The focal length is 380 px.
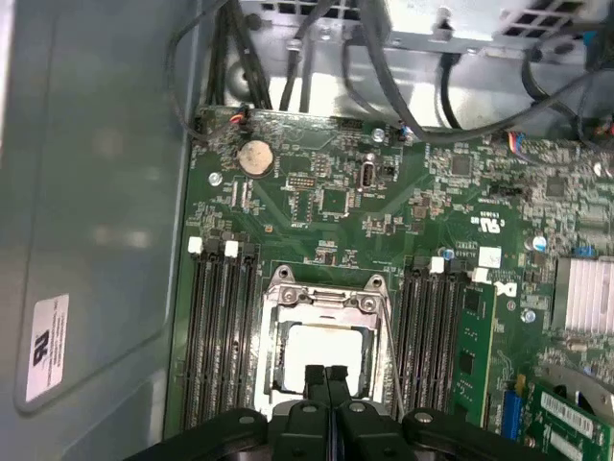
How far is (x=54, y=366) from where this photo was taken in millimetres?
122

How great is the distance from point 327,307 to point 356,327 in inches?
0.83

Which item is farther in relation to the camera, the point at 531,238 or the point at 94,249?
the point at 531,238

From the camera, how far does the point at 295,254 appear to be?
227 millimetres

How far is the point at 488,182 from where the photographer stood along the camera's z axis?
0.23 metres

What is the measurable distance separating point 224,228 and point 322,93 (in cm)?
10.6

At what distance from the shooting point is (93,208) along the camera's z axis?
0.436 ft

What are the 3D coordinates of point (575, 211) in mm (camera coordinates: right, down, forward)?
(163, -14, 227)

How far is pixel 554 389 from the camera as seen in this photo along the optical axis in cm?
19.5

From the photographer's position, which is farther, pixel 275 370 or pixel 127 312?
pixel 275 370

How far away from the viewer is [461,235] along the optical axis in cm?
22.7

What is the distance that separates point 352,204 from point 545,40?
0.520ft

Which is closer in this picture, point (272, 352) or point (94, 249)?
point (94, 249)

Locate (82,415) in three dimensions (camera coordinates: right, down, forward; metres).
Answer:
(-0.084, 0.068, 0.142)

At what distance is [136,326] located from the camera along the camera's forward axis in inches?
7.16

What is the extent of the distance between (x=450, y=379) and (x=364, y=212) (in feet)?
0.36

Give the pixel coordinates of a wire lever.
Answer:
[391, 355]

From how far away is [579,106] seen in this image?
0.22 metres
